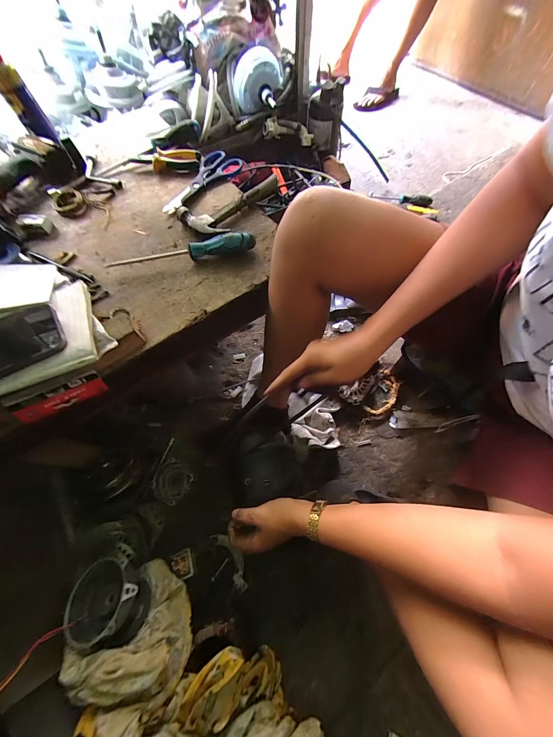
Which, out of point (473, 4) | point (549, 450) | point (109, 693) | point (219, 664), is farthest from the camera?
point (473, 4)

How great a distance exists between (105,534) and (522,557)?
600 millimetres

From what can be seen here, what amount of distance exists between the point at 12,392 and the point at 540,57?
2009mm

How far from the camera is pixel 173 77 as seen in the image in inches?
29.61

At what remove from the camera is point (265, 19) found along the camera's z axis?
28.63 inches

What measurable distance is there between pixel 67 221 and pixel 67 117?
47.5 cm

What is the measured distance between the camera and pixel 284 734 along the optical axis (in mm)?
400

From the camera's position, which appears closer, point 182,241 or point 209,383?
point 182,241

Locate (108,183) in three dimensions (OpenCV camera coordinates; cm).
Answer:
(-33.4, -36.7, 54.5)

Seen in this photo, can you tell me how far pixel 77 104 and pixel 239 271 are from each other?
0.776 m

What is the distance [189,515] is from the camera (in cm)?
59.5

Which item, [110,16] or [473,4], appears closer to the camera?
[110,16]

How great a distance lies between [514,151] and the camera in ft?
3.602

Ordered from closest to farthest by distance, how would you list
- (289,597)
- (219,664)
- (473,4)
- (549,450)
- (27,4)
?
(549,450) → (219,664) → (289,597) → (27,4) → (473,4)

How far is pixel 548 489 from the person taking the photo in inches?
11.14

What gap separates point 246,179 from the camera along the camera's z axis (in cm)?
85.9

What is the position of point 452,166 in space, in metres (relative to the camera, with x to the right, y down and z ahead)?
(0.711, -0.818, 1.110)

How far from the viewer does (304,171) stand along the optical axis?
34.05 inches

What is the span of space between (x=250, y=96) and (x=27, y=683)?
127.6 cm

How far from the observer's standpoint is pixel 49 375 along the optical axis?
329 millimetres

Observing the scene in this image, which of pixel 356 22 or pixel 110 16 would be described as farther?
pixel 356 22

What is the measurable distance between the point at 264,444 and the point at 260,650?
36.5 cm

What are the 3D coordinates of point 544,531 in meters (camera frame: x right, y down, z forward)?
(0.213, 0.130, 0.218)
